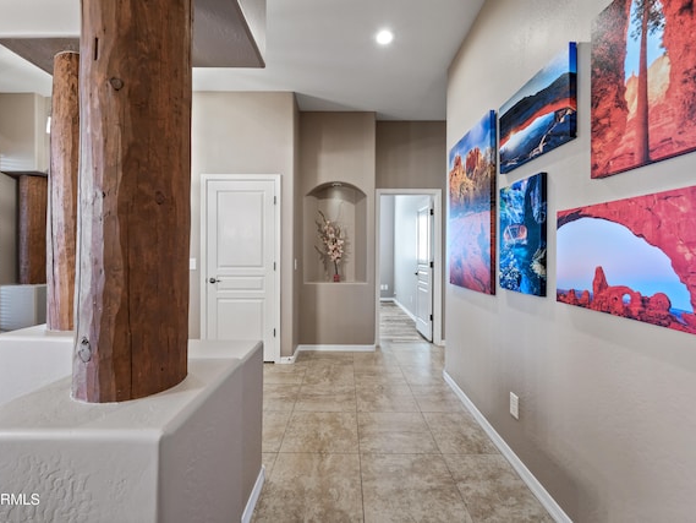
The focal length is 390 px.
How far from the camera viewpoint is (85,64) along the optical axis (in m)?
1.03

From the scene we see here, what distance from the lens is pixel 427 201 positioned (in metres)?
5.53

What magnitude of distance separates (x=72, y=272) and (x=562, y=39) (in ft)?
8.30

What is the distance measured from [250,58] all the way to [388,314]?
6248 millimetres

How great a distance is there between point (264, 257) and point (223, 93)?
71.7 inches

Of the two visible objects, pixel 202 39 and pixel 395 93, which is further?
pixel 395 93

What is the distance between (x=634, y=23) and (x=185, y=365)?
5.81ft

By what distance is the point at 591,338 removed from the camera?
1.50 m

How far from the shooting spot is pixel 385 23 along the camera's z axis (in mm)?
2949

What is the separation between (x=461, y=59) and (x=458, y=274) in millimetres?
1756

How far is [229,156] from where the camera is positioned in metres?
4.22

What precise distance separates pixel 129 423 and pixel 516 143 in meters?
2.11

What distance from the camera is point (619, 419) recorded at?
135 cm

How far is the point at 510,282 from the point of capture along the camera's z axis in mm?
2178

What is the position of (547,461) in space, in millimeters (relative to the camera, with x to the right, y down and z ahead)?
(921, 922, 1816)

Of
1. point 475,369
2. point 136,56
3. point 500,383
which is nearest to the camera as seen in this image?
point 136,56

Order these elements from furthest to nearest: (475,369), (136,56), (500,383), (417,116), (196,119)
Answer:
1. (417,116)
2. (196,119)
3. (475,369)
4. (500,383)
5. (136,56)

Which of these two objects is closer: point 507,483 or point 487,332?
point 507,483

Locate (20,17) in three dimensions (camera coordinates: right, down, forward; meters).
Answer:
(-1.53, -1.13, 1.80)

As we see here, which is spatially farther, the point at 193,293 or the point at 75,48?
the point at 193,293

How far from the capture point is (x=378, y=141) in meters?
5.12

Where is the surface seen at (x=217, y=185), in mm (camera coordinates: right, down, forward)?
(-1420, -821, 4215)

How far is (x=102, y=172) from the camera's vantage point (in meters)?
1.00
